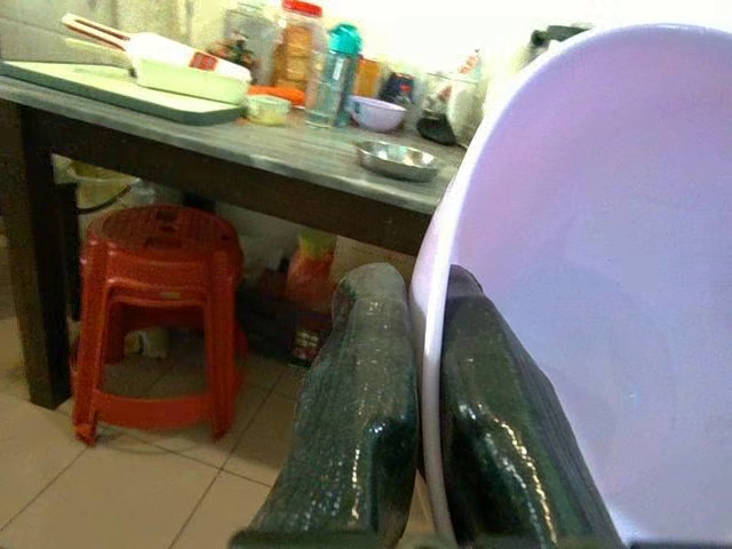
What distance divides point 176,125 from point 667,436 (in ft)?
2.501

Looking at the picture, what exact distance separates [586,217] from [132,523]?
1.023 meters

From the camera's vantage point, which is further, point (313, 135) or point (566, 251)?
point (313, 135)

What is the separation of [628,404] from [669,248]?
4.5cm

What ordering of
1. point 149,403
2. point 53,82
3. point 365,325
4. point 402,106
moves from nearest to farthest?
point 365,325, point 53,82, point 149,403, point 402,106

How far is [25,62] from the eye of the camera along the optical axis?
837 mm

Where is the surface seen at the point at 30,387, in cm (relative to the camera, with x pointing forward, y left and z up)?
(105.9, 76.7, -27.0)

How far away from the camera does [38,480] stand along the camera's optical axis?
0.907 m

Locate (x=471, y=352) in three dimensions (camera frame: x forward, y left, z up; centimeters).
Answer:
(6.3, -1.5, -1.1)

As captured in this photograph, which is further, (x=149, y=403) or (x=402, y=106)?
(x=402, y=106)

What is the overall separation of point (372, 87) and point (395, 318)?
47.92 inches

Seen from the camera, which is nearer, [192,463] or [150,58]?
[150,58]

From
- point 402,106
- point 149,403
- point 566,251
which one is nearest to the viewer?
point 566,251

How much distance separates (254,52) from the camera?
1189 millimetres

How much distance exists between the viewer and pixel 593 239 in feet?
0.415

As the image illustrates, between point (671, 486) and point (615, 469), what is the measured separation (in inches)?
0.58

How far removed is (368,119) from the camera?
108.6 centimetres

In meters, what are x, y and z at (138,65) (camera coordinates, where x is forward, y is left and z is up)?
(0.834, 0.409, 0.367)

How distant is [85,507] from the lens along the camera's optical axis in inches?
34.68

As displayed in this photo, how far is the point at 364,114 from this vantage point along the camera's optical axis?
108.4cm

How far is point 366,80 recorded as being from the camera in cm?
117.5

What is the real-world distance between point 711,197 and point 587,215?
0.108ft

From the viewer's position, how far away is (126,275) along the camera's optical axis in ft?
2.855
